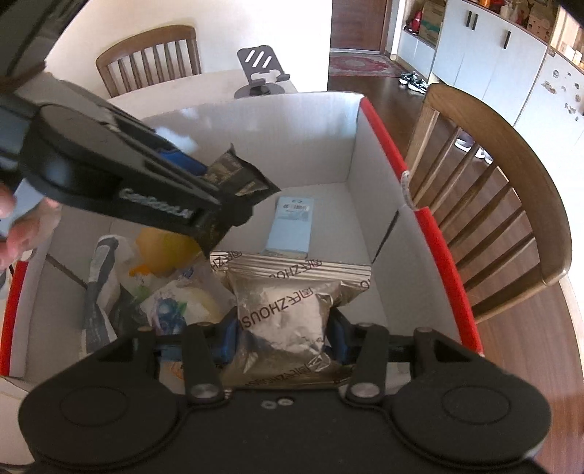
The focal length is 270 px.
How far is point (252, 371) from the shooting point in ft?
0.338

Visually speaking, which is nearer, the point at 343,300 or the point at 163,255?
the point at 343,300

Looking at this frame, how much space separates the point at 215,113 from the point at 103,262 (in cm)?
15.5

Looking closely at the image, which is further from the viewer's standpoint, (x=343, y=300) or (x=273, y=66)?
(x=273, y=66)

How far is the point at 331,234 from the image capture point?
24.9 centimetres

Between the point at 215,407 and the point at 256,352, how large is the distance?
55 millimetres

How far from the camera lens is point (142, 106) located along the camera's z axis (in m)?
0.382

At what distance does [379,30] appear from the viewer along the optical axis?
6.787ft

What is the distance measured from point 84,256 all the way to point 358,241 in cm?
27.1

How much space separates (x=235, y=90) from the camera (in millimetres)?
399

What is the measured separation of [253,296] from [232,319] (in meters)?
0.014

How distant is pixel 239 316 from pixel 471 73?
241.4 centimetres

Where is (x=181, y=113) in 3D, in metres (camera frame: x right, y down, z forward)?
(-0.098, -0.122, 0.196)

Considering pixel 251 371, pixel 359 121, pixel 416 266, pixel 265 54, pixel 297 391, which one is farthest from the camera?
pixel 265 54

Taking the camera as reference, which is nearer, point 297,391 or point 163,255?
point 297,391

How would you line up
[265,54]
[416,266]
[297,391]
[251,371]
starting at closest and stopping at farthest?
1. [297,391]
2. [251,371]
3. [416,266]
4. [265,54]

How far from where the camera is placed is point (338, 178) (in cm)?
28.0

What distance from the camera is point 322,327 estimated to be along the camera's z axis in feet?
0.353

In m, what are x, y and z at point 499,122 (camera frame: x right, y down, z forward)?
(0.367, -0.236, 0.333)

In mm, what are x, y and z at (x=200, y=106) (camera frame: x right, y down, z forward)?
(-80, -126, 195)

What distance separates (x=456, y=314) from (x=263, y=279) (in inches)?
3.88

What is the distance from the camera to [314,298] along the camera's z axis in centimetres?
11.3

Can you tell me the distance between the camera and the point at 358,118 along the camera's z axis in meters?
0.219
